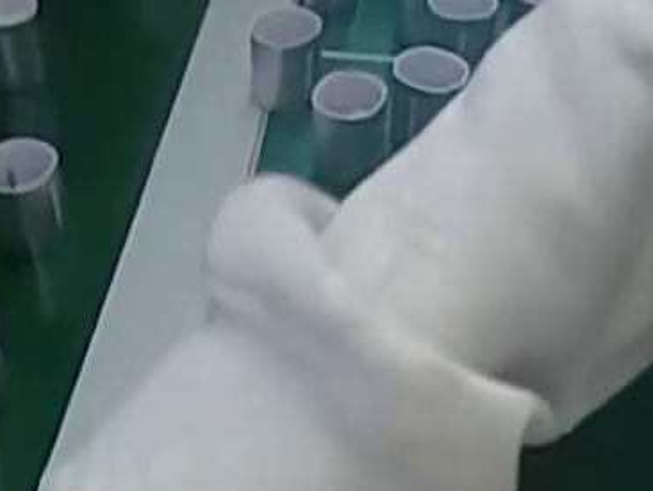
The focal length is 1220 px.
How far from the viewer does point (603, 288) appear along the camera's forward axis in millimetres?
298

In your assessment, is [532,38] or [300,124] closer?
[532,38]

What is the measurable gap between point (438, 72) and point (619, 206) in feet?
0.748

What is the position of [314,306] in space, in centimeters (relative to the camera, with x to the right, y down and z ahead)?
(-0.2, 1.3, 25.2)

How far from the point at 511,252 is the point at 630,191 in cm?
3.3

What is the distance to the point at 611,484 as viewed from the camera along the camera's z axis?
38.0 centimetres

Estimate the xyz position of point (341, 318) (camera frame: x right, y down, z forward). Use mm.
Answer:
(3, 15, 248)

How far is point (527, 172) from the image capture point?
27.6 centimetres

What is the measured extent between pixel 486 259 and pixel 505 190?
1.7 centimetres

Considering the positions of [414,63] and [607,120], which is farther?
[414,63]

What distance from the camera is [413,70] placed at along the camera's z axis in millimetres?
499

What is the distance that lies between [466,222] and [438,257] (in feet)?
0.036

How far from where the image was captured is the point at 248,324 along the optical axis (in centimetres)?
26.7

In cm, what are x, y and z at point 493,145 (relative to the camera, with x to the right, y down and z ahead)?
(3.9, -2.3, 28.2)

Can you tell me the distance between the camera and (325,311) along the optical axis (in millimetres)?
250

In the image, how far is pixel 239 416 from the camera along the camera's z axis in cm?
26.5

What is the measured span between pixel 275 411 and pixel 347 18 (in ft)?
1.199

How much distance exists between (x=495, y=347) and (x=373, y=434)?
0.133 feet

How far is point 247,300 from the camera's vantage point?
0.871 feet

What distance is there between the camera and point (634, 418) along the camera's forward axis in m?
0.397
